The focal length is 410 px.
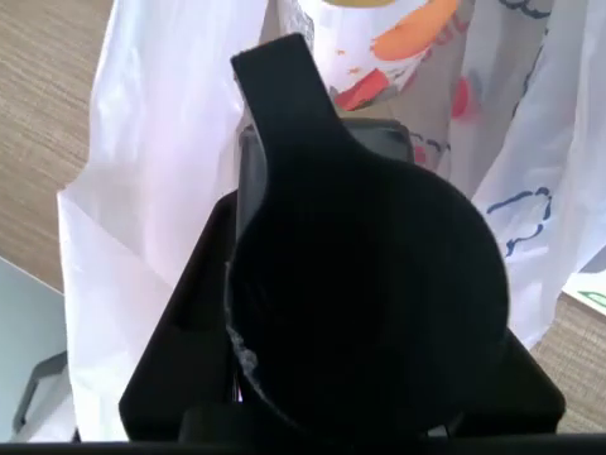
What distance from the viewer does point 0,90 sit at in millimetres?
224

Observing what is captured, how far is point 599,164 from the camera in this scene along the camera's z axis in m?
0.118

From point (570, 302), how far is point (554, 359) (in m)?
0.029

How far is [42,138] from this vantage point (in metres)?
0.222

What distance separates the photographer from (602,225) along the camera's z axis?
0.117 meters

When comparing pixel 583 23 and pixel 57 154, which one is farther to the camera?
pixel 57 154

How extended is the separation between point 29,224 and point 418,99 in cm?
22.2

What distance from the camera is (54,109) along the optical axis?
22.3 centimetres

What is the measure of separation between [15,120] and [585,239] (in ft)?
0.889

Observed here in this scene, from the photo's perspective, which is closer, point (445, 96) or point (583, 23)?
point (583, 23)

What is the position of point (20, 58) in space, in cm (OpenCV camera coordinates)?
(-16.4, -9.8, 22.5)

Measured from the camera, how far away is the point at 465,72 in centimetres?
20.9

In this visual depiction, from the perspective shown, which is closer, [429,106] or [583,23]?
[583,23]

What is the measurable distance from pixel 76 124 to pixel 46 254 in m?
0.075

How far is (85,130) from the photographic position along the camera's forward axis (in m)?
0.222

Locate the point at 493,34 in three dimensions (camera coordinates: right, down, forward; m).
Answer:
(0.089, -0.091, 0.201)

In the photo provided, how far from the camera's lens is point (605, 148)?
0.118 m

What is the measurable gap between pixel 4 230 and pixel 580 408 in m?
0.314

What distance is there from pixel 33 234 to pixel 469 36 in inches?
9.93

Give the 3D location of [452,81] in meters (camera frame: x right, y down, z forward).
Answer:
(0.075, -0.074, 0.213)

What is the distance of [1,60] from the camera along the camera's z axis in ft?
0.739
